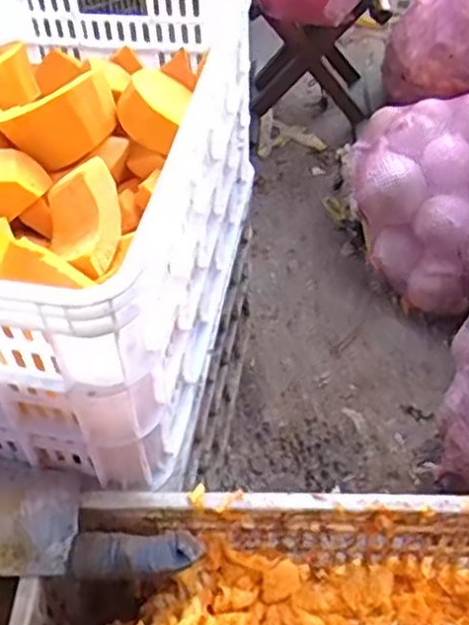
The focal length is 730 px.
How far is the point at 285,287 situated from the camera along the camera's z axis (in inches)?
47.40

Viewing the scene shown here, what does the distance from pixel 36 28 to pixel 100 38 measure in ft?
0.270

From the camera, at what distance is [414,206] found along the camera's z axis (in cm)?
112.4

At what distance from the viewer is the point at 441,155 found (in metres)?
1.128

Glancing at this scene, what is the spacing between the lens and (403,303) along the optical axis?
1171 millimetres

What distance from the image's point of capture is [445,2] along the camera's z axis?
1.310 m

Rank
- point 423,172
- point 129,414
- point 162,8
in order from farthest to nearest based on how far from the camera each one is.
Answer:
point 423,172 → point 162,8 → point 129,414

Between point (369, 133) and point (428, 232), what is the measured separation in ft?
0.741

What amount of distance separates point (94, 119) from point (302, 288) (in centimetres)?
57.5

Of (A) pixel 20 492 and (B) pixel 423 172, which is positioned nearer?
(A) pixel 20 492

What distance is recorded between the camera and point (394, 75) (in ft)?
4.672

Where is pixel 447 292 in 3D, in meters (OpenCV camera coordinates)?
(0.317, -0.032, 1.117)

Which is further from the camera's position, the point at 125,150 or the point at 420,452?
the point at 420,452

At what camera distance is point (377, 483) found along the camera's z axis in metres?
0.990

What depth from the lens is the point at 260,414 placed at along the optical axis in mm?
1052

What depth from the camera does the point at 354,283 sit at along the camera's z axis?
122.1cm

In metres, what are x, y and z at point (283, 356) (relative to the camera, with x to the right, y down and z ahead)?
(0.074, 0.066, 1.118)

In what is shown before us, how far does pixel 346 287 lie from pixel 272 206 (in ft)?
0.751

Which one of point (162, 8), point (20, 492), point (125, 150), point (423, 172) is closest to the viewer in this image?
point (20, 492)

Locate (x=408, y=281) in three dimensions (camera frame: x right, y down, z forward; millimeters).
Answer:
(269, -50, 1157)

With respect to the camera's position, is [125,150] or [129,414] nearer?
[129,414]

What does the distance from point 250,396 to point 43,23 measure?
0.581m

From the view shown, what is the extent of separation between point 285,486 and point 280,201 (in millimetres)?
571
